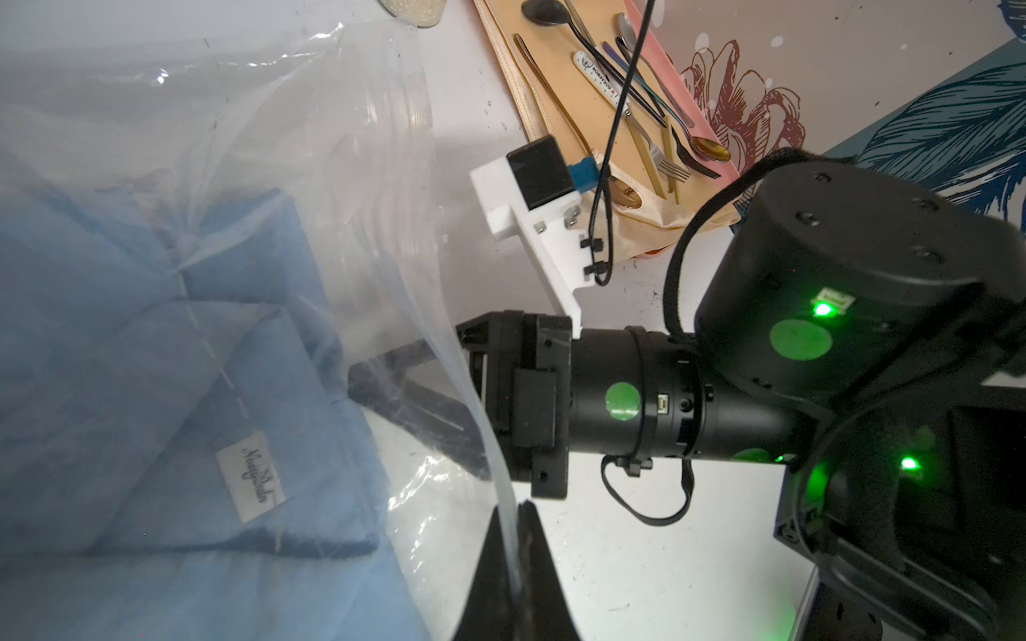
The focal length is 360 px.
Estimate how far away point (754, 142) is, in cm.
45.8
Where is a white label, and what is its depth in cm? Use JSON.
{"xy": [250, 477], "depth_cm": 15.3}
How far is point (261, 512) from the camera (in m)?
0.15
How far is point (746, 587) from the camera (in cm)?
29.8
